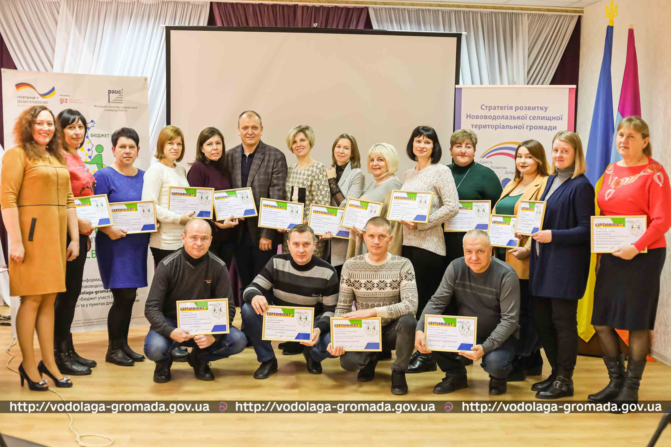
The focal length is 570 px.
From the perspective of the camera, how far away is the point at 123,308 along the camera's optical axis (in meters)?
4.00

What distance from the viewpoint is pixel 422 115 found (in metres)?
5.61

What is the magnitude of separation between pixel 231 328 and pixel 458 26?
417cm

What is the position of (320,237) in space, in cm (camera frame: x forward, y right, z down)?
(414, -11, 10)

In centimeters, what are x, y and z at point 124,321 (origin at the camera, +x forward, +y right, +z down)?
(404, -149, 69)

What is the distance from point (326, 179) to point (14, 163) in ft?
6.62

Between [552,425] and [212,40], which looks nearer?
[552,425]

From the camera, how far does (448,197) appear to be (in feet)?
12.8

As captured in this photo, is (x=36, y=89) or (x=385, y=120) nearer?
(x=36, y=89)

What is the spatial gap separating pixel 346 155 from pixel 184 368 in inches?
75.4

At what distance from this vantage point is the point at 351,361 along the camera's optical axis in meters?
3.58

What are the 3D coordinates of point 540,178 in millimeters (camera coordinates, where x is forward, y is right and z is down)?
(3713, 1336, -296)

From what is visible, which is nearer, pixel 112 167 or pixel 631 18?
pixel 112 167

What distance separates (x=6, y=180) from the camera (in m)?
3.10

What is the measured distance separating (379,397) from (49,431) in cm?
179

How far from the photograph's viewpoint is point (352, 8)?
234 inches

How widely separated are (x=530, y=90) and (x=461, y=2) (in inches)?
53.9

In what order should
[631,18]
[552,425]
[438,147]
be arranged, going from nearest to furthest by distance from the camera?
[552,425], [438,147], [631,18]

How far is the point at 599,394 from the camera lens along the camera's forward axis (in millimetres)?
3389

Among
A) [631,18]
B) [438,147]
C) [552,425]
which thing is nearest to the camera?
[552,425]

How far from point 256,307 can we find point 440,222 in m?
1.36

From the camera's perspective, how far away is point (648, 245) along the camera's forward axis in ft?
10.5

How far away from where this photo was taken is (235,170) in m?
4.23
